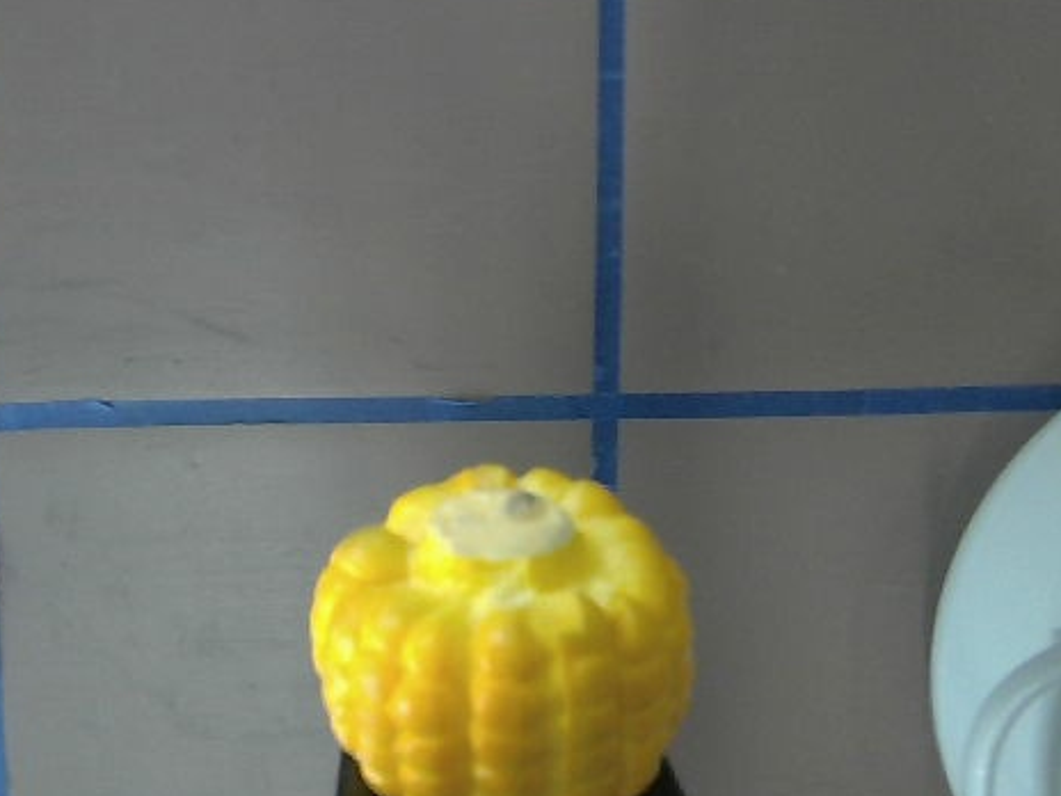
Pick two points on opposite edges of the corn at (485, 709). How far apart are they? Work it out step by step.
Real span: about 4.5 cm
Endpoints: (328, 709), (684, 709)
Apparent span = 684 - 328 = 356 px
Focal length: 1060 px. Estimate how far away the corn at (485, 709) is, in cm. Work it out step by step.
Distance from the camera = focal length * real span / apparent span = 1060 * 4.5 / 356 = 13.4 cm
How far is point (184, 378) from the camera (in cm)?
39.8
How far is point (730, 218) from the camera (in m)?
0.39
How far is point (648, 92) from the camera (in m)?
0.38
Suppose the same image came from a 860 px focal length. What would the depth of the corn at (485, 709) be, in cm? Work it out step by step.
Distance from the camera = focal length * real span / apparent span = 860 * 4.5 / 356 = 10.9 cm
